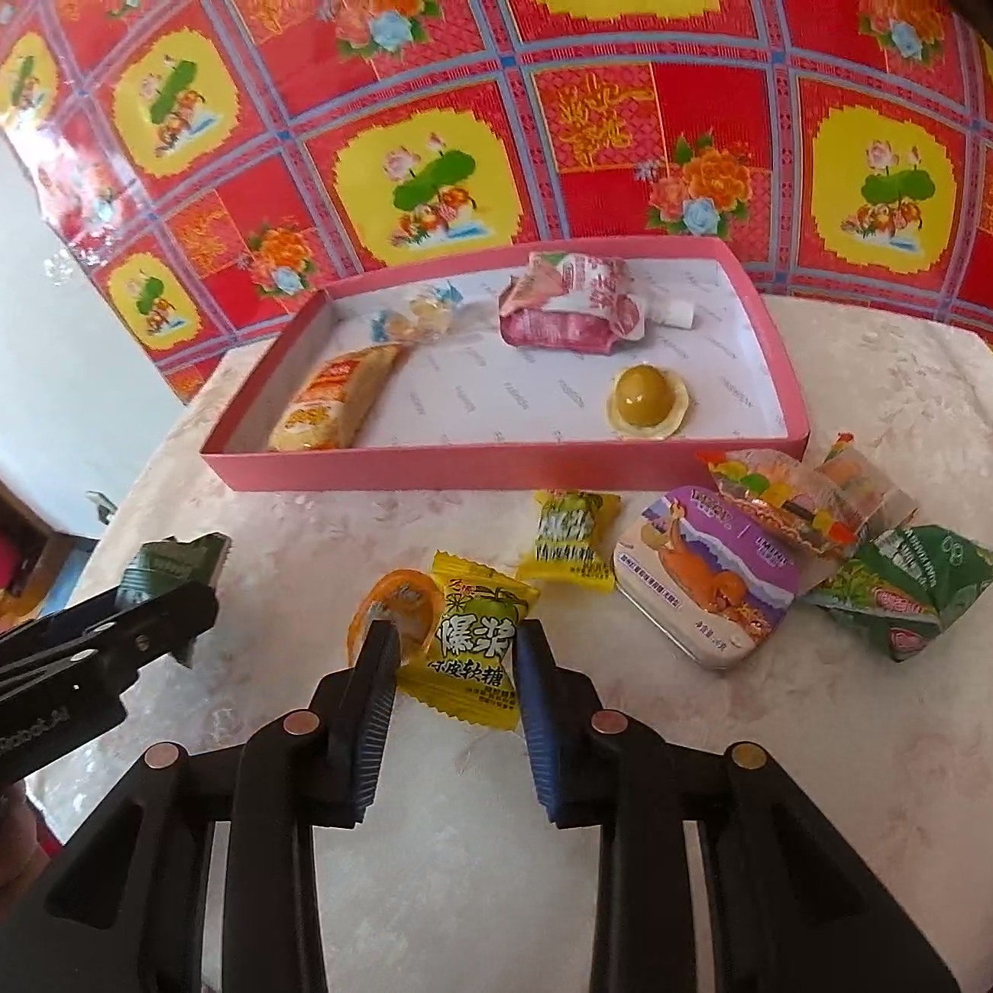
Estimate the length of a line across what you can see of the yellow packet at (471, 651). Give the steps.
Physical span ≈ 4.2 cm
Endpoints: (451, 716), (497, 571)
Span in the image = √((497 − 451)² + (716 − 571)²) = 152 px
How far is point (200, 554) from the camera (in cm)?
16.4
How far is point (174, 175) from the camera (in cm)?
23.6
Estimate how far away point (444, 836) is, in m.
0.121
